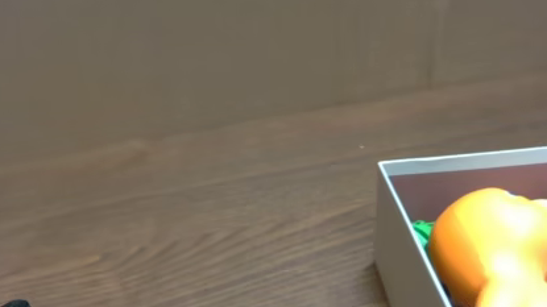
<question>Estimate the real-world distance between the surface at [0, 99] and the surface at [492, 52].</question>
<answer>0.690 meters</answer>
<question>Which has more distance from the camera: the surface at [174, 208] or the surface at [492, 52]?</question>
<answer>the surface at [492, 52]</answer>
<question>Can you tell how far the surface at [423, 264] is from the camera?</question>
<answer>0.220 meters</answer>
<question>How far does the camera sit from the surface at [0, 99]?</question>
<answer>0.527 meters</answer>
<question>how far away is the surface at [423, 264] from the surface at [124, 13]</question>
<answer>0.454 meters</answer>
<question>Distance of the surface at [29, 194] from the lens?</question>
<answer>0.491 meters</answer>
